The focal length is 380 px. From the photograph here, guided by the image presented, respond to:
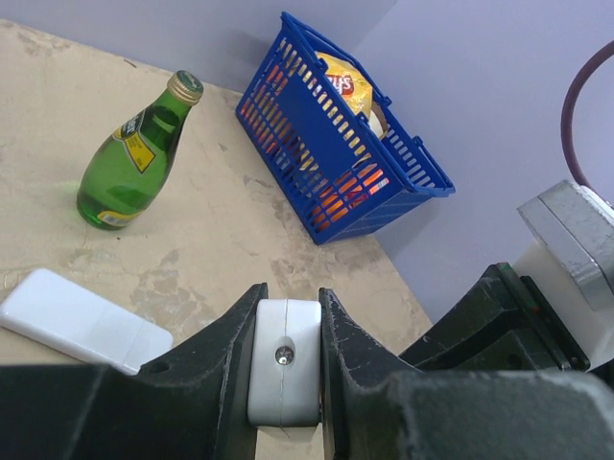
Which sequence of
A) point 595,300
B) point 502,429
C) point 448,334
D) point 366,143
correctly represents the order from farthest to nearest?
point 366,143 > point 448,334 > point 595,300 > point 502,429

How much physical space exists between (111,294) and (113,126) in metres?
0.251

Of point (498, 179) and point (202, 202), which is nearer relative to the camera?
point (202, 202)

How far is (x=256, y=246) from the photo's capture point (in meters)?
0.553

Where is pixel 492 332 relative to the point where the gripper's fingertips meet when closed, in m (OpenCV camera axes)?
(0.097, 0.025, 0.035)

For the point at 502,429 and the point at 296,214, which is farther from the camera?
the point at 296,214

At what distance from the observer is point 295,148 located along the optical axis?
66.5 centimetres

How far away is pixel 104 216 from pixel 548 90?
76.9cm

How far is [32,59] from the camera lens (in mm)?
460

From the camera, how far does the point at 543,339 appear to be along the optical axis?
16.6 centimetres

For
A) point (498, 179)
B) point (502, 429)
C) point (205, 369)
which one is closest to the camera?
point (502, 429)

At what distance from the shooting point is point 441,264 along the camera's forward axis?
83.1 centimetres

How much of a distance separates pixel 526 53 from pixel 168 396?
87.3cm

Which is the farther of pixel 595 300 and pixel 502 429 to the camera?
pixel 595 300

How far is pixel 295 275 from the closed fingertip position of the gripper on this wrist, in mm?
432

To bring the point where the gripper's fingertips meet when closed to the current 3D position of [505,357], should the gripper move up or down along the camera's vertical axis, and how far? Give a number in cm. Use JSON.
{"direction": "down", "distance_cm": 3.3}

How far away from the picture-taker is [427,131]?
829mm

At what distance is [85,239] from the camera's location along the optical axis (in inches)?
14.66

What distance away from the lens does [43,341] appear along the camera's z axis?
0.951 feet

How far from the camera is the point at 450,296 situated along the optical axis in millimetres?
826

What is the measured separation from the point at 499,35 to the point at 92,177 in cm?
77.3

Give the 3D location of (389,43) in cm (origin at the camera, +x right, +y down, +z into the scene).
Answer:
(17.7, -44.3, 86.7)

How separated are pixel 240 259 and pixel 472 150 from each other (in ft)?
1.802

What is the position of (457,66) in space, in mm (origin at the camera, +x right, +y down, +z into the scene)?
(305, -352, 784)

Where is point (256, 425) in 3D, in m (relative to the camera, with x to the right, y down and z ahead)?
(-0.015, 0.051, 0.098)

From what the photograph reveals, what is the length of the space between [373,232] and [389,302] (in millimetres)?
175

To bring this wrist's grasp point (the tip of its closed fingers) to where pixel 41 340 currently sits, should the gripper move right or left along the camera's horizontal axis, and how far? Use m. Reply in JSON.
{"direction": "left", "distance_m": 0.204}
